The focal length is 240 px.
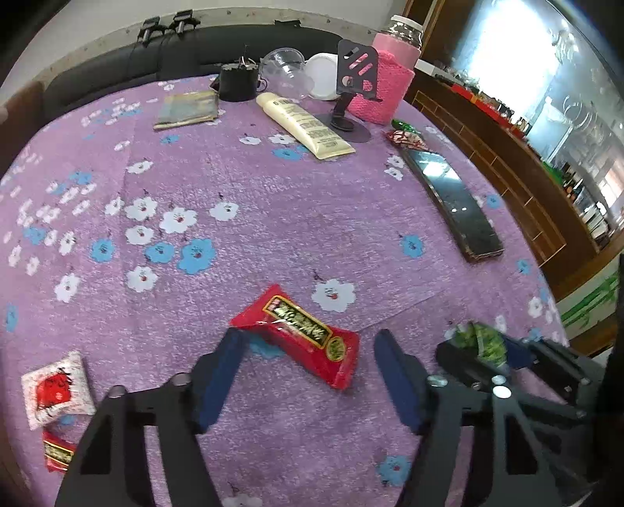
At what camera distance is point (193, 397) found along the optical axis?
0.07 meters

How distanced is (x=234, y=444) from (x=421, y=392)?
0.09 m

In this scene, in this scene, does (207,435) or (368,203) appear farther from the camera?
(368,203)

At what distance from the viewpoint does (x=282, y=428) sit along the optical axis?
0.334ft

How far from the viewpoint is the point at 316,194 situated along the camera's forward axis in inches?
7.50

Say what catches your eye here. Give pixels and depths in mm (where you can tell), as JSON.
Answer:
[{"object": "purple flowered tablecloth", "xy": [272, 218], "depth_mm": 168}, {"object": "white-and-red packet", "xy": [56, 390]}, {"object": "red snack bar", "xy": [296, 335], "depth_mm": 115}, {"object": "green packet", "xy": [484, 341], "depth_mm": 111}, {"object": "small red packet", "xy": [58, 452]}]

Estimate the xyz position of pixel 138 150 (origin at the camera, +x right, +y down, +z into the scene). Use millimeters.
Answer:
(-180, -126, 183)

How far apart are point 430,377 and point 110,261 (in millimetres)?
191

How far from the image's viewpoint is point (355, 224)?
0.594 ft

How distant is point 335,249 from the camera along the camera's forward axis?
16.5cm

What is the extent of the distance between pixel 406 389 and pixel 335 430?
5.6cm

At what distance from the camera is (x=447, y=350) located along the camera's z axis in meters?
0.12

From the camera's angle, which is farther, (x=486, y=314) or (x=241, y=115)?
(x=241, y=115)

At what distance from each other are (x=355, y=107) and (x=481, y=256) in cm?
26.5

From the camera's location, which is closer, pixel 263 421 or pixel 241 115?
pixel 263 421

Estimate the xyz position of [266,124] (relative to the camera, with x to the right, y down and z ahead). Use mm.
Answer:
(-49, -170, 242)

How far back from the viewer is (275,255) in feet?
0.50

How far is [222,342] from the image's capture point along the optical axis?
0.09 m
